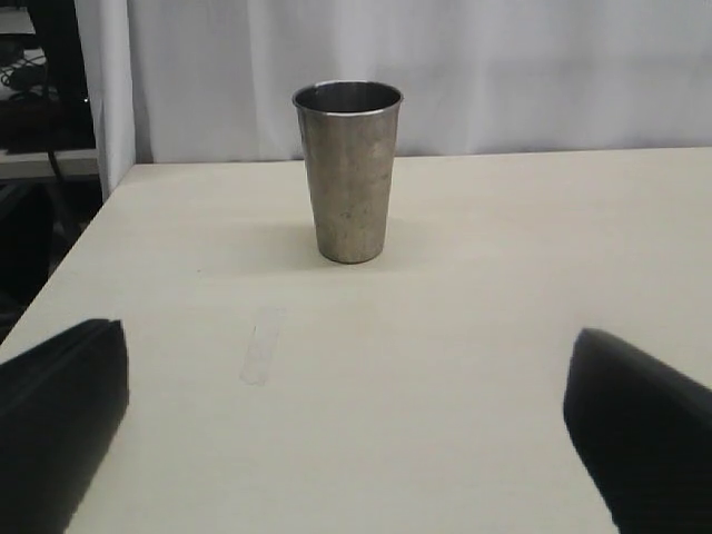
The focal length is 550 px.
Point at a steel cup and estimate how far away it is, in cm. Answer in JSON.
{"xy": [347, 167], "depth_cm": 42.6}
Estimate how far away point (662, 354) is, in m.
0.38
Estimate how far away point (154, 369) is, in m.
0.38
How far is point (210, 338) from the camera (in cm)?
40.5
